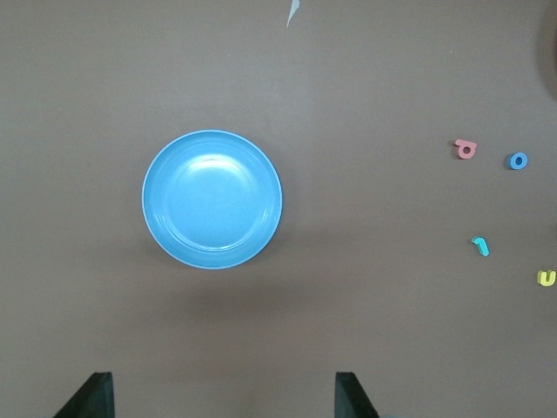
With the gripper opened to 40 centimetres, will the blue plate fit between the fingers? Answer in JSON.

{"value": true}

